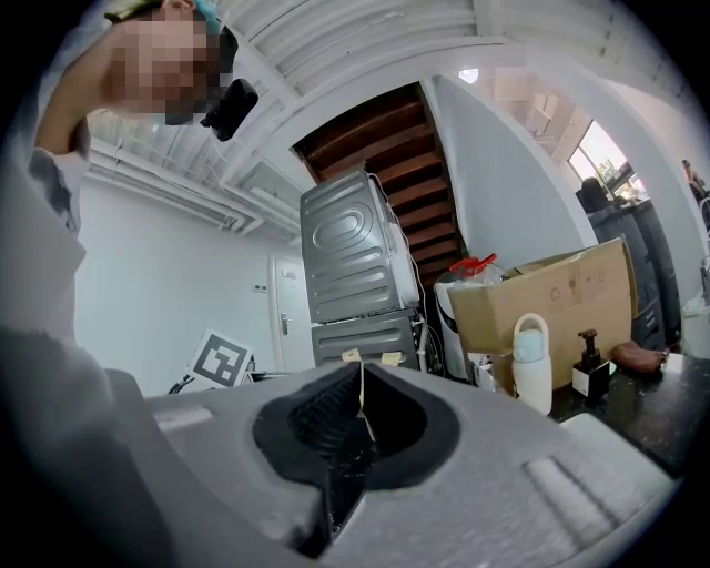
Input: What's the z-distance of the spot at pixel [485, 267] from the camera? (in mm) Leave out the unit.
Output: 550
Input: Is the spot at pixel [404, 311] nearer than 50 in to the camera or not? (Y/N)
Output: Y.
